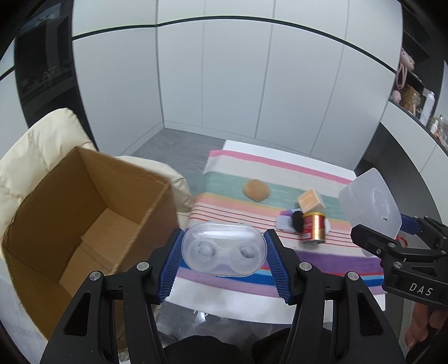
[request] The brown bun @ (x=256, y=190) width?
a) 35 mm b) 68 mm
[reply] b
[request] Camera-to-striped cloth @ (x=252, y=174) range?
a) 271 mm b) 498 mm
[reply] b
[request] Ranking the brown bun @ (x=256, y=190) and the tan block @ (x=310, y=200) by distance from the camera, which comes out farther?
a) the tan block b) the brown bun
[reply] b
